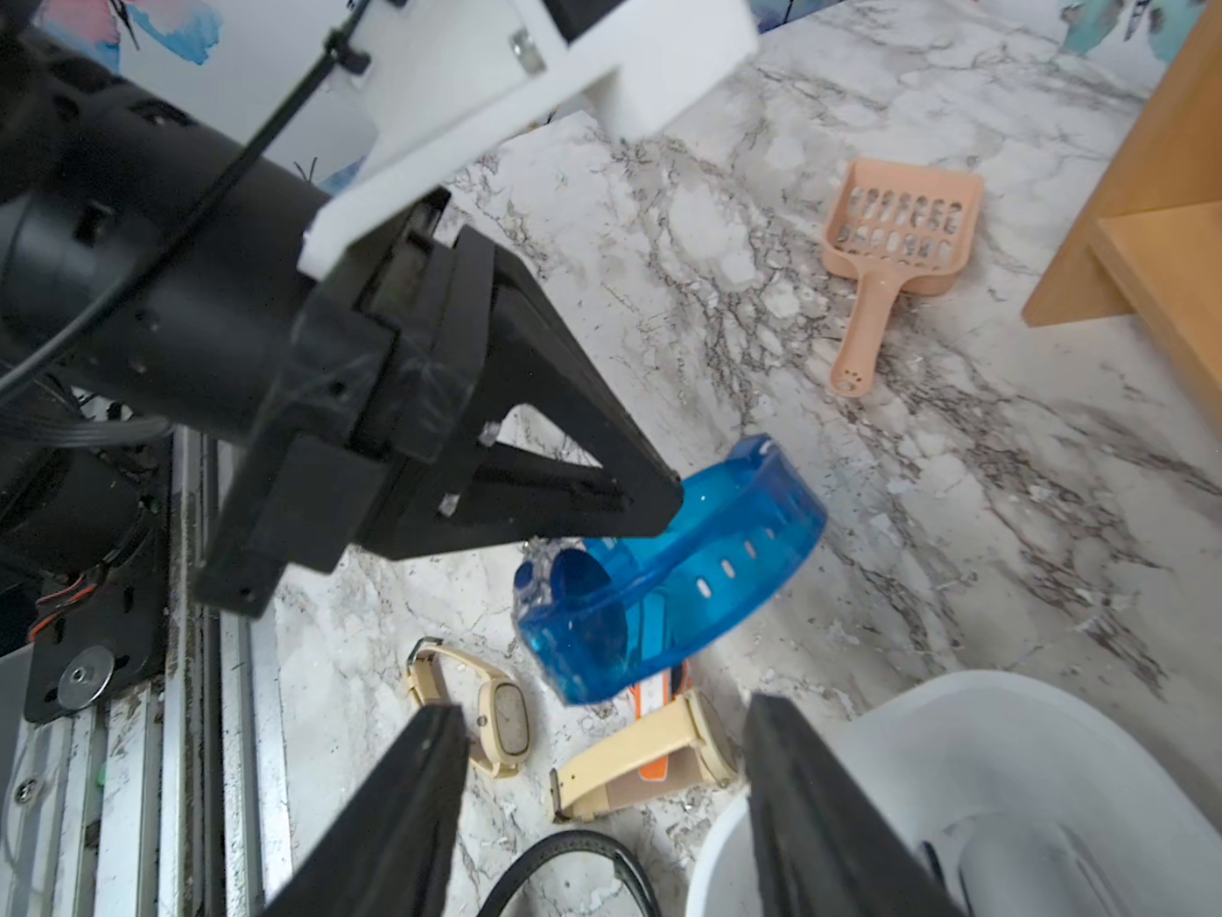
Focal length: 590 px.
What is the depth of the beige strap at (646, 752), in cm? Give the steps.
Real size: about 7.4 cm
Opposite edges: (550, 777), (722, 734)
Size in the image = sqrt((722 - 550)^2 + (777 - 734)^2) = 177 px
Distance from the camera = focal length * real size / size in the image = 590 * 7.4 / 177 = 24.7 cm
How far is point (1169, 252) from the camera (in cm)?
27.2
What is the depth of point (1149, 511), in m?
0.29
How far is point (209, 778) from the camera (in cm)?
30.6
